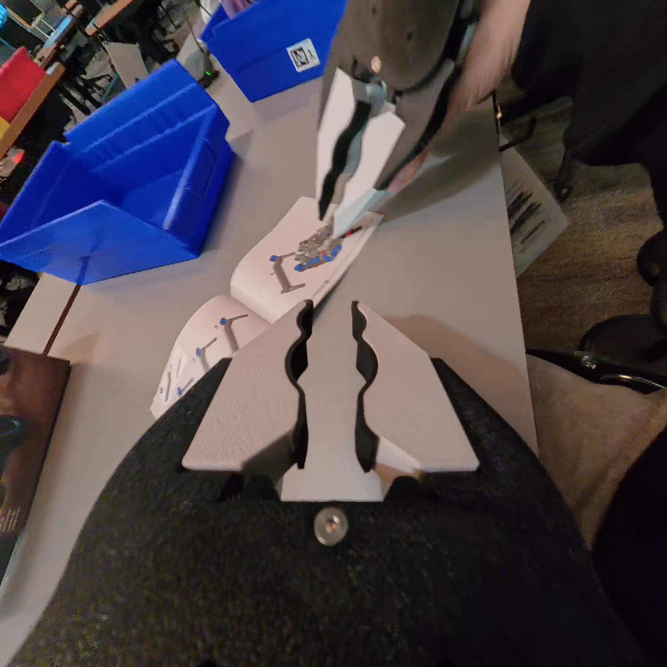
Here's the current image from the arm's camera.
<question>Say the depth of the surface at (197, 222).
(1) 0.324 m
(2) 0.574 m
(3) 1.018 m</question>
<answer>(1)</answer>
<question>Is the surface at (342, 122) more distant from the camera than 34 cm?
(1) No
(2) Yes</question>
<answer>(1)</answer>
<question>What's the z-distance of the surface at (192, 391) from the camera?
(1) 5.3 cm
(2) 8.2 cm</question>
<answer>(2)</answer>
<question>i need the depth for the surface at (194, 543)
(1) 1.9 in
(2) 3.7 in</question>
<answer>(1)</answer>
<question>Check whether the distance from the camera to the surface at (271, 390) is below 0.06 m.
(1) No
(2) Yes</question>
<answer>(1)</answer>
